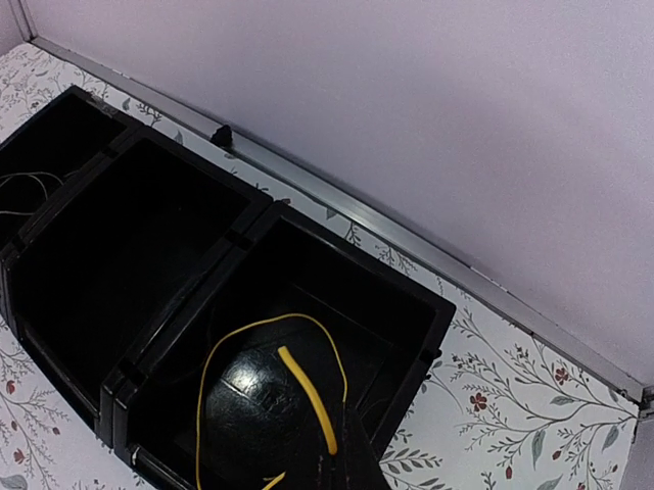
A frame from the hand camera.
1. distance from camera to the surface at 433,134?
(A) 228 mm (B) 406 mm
(A) 228 mm
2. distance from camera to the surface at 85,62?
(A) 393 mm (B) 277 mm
(A) 393 mm
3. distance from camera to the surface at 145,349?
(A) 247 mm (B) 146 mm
(B) 146 mm
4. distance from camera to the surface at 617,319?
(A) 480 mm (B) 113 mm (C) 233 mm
(C) 233 mm
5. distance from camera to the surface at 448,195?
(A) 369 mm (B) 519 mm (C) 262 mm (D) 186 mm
(C) 262 mm
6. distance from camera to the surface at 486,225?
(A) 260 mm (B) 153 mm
(A) 260 mm
